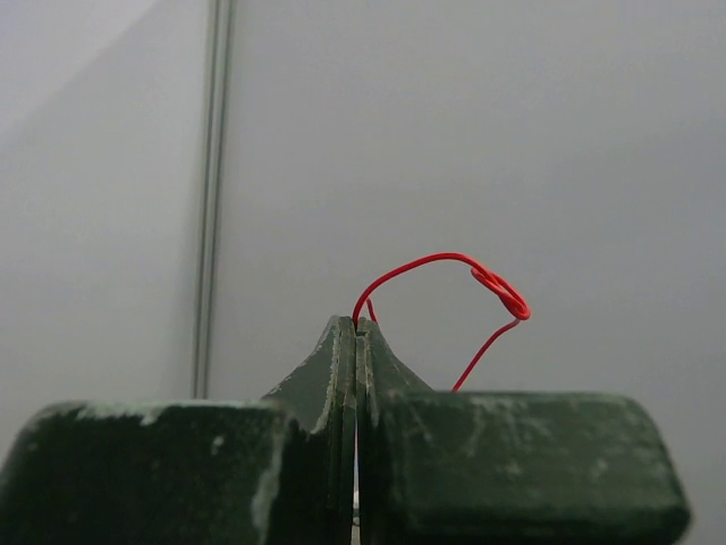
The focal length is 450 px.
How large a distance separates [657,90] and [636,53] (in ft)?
0.17

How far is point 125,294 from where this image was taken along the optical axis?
75.0cm

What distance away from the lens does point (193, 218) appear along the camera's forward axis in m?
0.83

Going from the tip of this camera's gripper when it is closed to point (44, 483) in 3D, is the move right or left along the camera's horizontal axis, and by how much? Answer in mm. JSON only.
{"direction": "left", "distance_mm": 19}

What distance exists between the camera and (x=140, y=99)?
2.174 ft

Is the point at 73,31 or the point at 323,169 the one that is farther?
the point at 323,169

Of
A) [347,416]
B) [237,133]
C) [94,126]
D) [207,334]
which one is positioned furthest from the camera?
[207,334]

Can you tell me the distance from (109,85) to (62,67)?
64 millimetres

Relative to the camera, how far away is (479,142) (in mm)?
644

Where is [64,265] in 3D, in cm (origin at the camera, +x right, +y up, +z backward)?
(-43.2, 1.4, -63.5)

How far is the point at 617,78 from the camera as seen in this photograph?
1.845 feet

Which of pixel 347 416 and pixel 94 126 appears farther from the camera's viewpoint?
pixel 94 126

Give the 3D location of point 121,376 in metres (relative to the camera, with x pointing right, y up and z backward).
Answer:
(-0.437, -0.183, -0.798)

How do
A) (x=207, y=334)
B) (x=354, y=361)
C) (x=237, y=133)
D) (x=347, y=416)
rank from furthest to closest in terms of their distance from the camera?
(x=207, y=334), (x=237, y=133), (x=354, y=361), (x=347, y=416)

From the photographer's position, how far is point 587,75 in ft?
1.90

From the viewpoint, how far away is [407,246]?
716 millimetres

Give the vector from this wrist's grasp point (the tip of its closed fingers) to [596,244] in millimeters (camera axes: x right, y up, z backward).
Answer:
(325, 60, -465)

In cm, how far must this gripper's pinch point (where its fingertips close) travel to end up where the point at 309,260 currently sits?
65.5

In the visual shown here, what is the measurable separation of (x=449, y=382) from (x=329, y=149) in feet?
1.42

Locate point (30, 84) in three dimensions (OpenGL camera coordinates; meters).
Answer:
(-0.403, 0.229, -0.531)

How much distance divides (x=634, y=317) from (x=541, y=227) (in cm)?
17.7

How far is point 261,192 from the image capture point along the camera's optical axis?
0.81m

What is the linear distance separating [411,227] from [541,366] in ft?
0.96

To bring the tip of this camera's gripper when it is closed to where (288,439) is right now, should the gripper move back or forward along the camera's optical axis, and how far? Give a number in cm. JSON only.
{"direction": "back", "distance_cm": 11.4}

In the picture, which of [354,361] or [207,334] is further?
[207,334]

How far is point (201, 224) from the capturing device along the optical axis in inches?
33.75

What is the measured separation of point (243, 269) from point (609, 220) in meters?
0.63
